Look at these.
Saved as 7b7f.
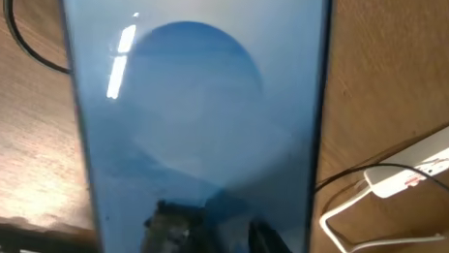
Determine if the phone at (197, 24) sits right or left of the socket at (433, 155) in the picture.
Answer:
left
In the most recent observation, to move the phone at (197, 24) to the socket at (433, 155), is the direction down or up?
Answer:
down
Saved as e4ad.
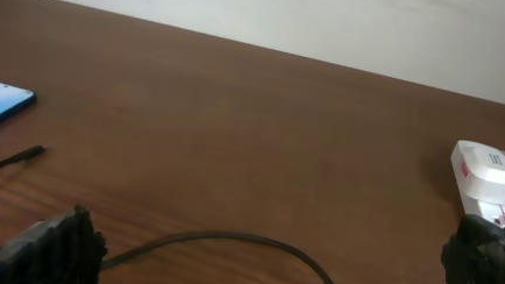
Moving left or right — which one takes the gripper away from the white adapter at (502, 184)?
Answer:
left
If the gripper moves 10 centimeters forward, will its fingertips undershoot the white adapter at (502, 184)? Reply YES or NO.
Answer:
YES
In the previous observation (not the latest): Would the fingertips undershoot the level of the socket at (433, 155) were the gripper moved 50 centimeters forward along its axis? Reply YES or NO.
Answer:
NO
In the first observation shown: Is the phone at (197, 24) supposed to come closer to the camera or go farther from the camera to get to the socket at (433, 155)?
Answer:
farther
